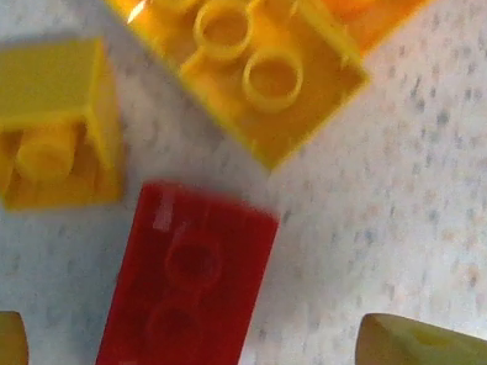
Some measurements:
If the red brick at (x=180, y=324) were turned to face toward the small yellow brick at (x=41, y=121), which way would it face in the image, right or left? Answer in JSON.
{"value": "left"}
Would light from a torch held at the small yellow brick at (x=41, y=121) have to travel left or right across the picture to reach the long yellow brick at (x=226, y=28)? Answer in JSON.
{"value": "right"}
